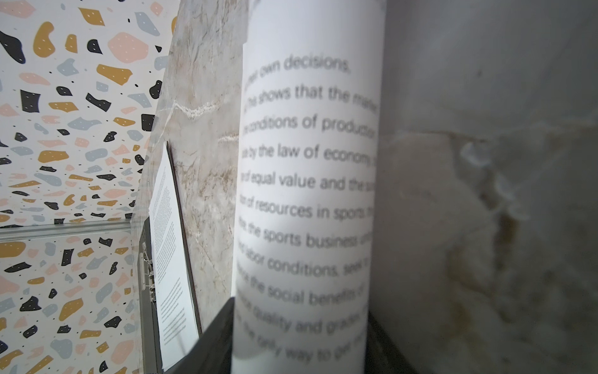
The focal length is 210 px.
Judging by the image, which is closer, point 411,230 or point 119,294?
point 411,230

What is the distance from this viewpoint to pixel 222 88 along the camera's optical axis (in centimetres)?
20.2

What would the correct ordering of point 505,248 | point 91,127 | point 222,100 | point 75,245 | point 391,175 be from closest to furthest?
point 505,248 < point 391,175 < point 222,100 < point 91,127 < point 75,245

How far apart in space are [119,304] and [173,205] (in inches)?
27.57

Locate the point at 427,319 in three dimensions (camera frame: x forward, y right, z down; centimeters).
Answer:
(7.5, 4.5, 4.3)

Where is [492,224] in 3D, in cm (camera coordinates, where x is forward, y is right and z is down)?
(6.4, 5.7, 1.0)

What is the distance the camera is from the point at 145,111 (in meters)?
0.500

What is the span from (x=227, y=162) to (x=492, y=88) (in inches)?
7.00

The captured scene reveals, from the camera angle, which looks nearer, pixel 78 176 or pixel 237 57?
pixel 237 57

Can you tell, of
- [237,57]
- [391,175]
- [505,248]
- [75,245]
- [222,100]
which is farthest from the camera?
[75,245]

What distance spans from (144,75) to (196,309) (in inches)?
17.65

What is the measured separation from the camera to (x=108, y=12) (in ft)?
1.103

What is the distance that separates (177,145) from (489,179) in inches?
14.33

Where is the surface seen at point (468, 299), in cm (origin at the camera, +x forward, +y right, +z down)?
(6.7, 5.3, 3.3)

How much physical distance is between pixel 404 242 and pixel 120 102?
613 mm

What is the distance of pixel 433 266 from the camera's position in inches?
2.93

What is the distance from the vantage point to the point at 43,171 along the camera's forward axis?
20.89 inches

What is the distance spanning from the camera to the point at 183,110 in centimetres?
30.3

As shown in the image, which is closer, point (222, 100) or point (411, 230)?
point (411, 230)

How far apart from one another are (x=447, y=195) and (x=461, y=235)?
1.2cm

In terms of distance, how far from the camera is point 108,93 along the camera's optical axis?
17.26 inches

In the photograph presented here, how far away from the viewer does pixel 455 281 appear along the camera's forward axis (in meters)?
0.070

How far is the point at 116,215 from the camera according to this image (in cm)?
79.7
